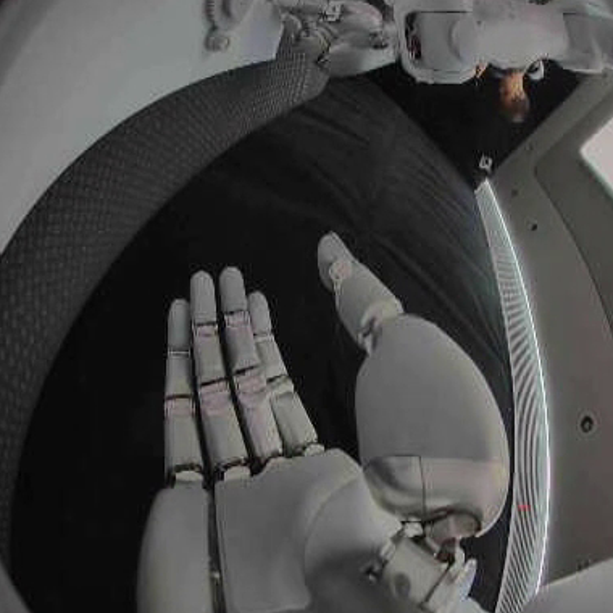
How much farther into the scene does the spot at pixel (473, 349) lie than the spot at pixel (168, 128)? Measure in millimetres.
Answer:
682 mm more distance.
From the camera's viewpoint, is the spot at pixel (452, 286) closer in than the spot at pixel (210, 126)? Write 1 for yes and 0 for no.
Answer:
0
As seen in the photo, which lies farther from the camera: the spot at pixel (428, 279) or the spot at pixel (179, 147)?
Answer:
The farther one is the spot at pixel (428, 279).
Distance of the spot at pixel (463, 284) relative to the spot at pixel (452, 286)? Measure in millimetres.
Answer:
The distance is about 167 mm.
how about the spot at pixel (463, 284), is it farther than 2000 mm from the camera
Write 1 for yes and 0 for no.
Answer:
0
